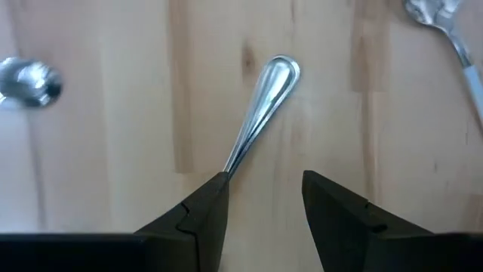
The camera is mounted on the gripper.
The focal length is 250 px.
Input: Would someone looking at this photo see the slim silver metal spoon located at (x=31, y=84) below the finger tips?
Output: no
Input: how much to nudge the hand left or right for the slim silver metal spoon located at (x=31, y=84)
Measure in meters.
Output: 0.15m left
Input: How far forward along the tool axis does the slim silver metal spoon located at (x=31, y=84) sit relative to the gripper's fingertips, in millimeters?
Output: around 59mm
